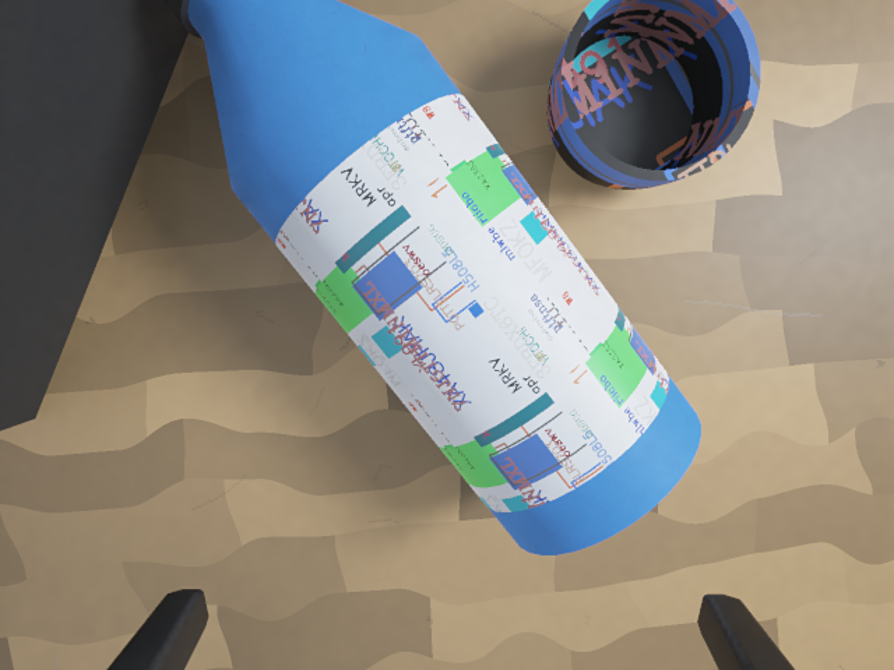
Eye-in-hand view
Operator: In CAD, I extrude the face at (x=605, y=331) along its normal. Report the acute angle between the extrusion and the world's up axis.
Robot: roughly 41 degrees
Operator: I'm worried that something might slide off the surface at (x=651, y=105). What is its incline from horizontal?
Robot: roughly 0 degrees
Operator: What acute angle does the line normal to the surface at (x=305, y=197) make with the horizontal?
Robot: roughly 59 degrees
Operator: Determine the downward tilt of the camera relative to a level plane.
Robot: roughly 84 degrees
